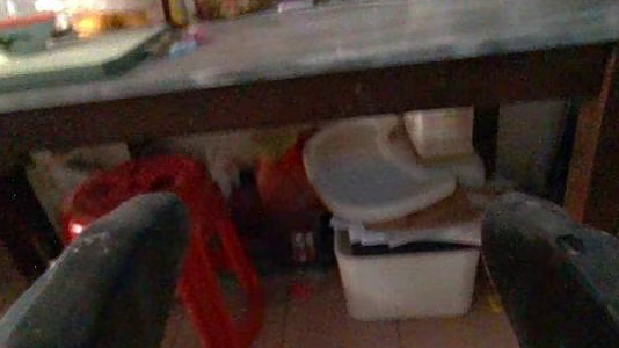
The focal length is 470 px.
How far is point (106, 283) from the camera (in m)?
0.066
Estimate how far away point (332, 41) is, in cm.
63.7
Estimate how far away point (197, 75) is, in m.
0.575
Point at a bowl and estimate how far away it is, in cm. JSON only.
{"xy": [12, 35], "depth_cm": 70.5}
